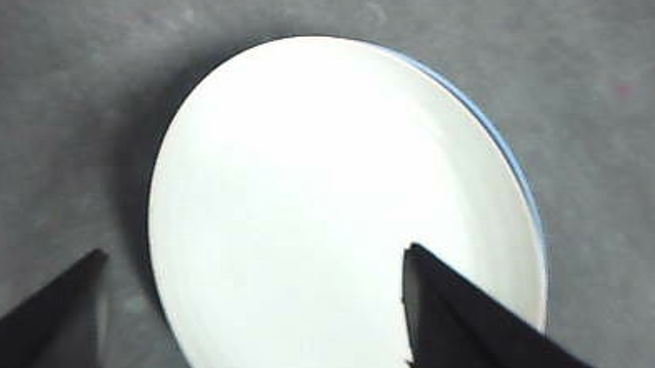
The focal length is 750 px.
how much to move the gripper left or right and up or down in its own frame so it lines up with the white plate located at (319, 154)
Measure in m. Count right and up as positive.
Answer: [0.030, -0.096]
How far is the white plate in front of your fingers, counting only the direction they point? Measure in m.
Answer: 0.245
